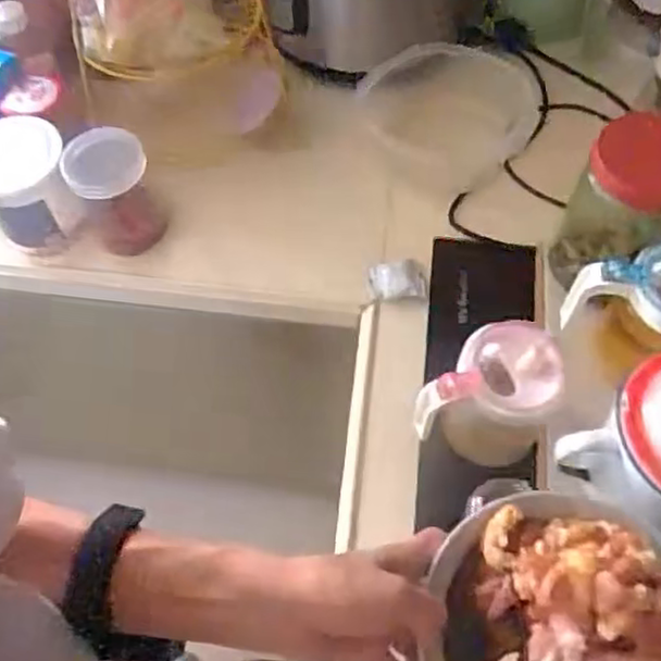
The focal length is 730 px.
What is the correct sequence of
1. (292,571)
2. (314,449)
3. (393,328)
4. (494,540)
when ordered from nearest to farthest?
(292,571)
(494,540)
(393,328)
(314,449)

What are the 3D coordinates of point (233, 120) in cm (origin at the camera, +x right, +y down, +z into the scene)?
(-11.3, -24.5, 83.7)

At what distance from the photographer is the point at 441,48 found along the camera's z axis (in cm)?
82.4

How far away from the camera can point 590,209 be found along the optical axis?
0.730 metres

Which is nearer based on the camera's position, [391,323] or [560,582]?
[560,582]

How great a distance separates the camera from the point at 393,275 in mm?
755

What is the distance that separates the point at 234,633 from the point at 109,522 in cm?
9.3

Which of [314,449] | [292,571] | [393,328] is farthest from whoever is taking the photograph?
[314,449]

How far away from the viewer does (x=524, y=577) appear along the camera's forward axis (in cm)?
44.0

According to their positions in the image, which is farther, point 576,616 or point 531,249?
point 531,249

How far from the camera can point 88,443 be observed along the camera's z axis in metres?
0.919

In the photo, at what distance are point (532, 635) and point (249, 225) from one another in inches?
21.04

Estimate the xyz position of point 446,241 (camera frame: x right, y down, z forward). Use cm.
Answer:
(12.4, -9.6, 79.0)

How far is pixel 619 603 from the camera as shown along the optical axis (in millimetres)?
415

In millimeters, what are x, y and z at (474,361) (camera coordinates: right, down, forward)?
(114, 24, 591)

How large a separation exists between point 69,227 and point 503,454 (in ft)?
1.599

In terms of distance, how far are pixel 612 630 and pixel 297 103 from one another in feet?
2.108

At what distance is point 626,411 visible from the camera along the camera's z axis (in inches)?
21.04

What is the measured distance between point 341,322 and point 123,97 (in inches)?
14.52

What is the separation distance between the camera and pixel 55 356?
0.874 meters

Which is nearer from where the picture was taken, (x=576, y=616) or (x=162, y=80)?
(x=576, y=616)

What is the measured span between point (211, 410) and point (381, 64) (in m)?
0.468

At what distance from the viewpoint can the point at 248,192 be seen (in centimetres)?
84.7
